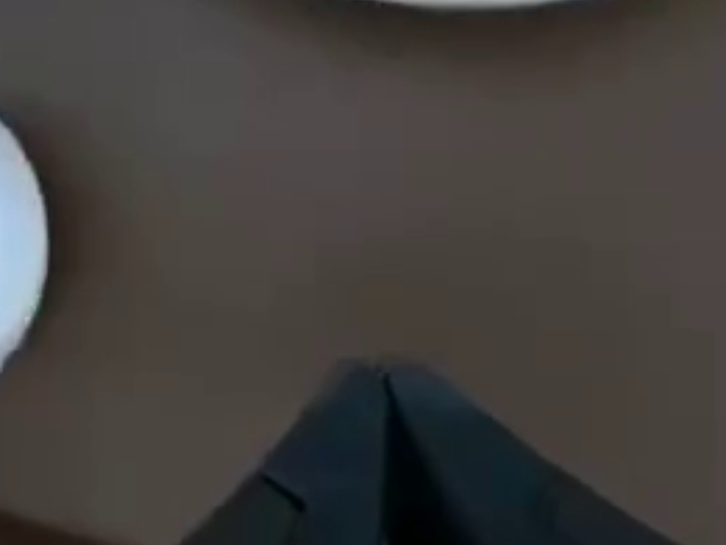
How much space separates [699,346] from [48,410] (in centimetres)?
16.3

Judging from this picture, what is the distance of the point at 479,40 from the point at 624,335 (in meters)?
0.080

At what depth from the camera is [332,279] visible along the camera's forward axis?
0.225 metres

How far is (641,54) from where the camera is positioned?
0.222 meters

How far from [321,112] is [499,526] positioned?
0.166 meters

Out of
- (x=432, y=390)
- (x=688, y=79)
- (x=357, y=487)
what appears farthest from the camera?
(x=688, y=79)

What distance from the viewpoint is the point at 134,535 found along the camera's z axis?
228 millimetres

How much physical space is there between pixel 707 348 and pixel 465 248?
0.062 meters

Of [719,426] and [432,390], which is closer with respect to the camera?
[432,390]

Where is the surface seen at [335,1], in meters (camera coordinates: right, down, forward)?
(-0.007, -0.067, 0.223)

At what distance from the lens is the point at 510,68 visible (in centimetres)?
22.3

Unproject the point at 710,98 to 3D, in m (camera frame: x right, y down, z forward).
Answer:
(0.082, -0.041, 0.222)

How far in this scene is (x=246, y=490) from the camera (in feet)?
0.241

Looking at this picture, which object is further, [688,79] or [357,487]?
[688,79]

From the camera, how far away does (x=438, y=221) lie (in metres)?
0.224

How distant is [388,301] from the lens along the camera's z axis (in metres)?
0.225

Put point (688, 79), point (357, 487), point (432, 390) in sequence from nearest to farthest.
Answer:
point (357, 487)
point (432, 390)
point (688, 79)

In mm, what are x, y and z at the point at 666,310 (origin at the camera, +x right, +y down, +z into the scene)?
(72, 9, 224)

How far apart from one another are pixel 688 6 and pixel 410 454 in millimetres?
172

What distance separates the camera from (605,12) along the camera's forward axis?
0.222 metres

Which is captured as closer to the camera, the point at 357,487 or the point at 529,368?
the point at 357,487

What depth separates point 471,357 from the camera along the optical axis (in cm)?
22.5

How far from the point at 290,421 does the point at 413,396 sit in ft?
0.436
